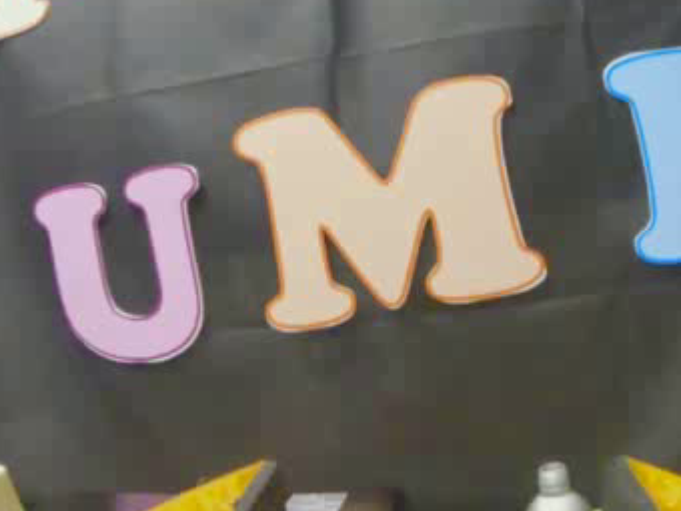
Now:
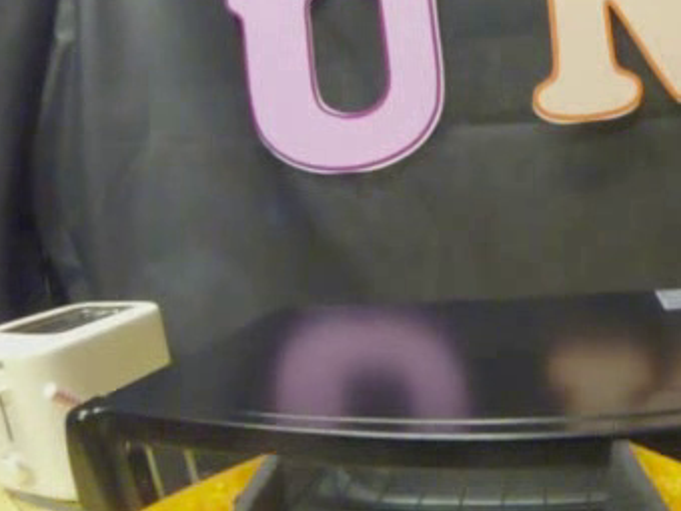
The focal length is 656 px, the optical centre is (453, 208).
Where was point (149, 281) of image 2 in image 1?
[2, 440]
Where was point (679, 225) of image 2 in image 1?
[401, 406]
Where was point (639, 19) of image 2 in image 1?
[349, 240]
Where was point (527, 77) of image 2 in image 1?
[263, 292]
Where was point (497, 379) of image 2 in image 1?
out of view
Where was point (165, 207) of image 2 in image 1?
[7, 384]
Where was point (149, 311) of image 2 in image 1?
out of view
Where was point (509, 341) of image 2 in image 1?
out of view
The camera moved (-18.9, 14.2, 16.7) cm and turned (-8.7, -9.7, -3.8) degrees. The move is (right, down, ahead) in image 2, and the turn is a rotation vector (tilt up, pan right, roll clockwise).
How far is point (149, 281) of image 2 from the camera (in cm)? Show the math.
Match in image 1: (2, 440)
Lens distortion: too large to triangulate
Estimated depth ≈ 81.3 cm
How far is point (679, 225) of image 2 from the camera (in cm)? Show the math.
Match in image 1: (401, 406)
Lens distortion: too large to triangulate
Estimated depth ≈ 66.5 cm
